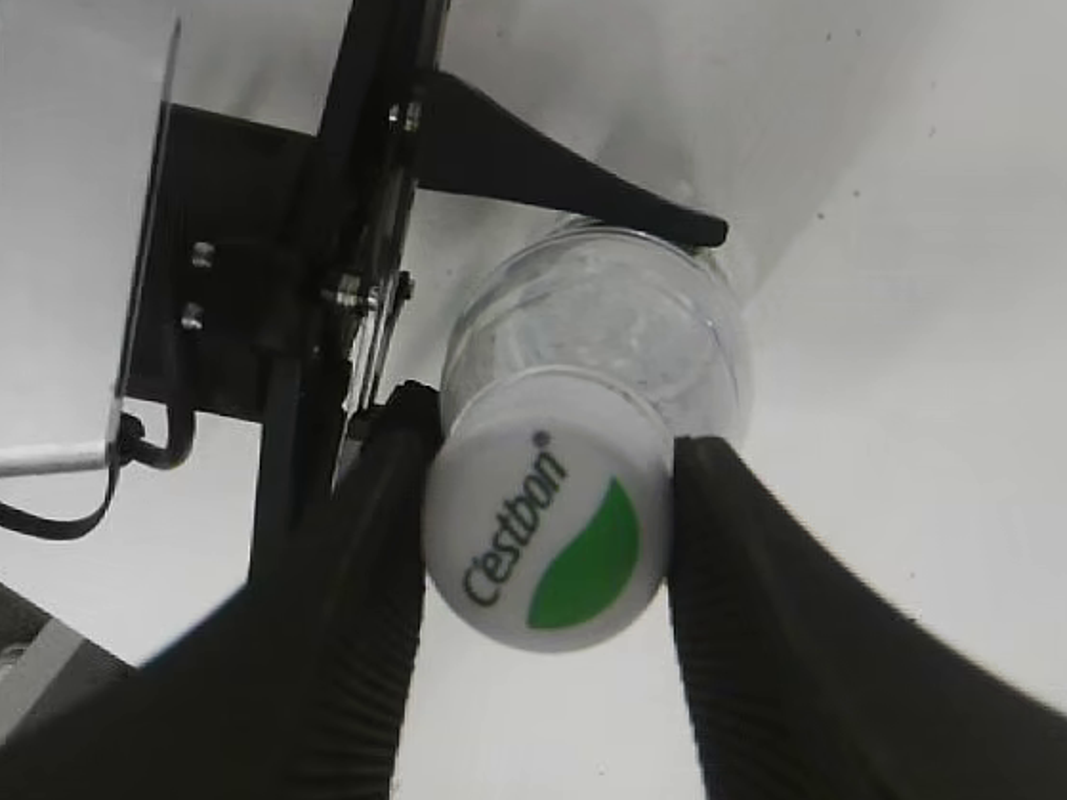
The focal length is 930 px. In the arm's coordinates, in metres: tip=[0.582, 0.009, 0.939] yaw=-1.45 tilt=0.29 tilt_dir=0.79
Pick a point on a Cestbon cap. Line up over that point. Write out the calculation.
Cestbon cap: at (544, 533)
Going straight down, the gripper lands at: (550, 508)
Gap right in the image: about 0.001 m
Gap up in the image: about 0.002 m
Image right, in the arm's axes = (cos(yaw), sin(yaw)) = (cos(-1.45), sin(-1.45)) = (0.121, -0.993)
Image up, in the arm's axes = (-sin(yaw), cos(yaw)) = (0.993, 0.121)
Move = gap right * image right + gap up * image up = 0.001 * (0.121, -0.993) + 0.002 * (0.993, 0.121) = (0.002, -0.001) m
Target = tip + move = (0.582, 0.009) + (0.002, -0.001) = (0.584, 0.008) m
Length of the move = sqrt(0.002^2 + (-0.001)^2) = 0.002 m
Lined up already (within 0.02 m)? 0.002 < 0.02, so yes
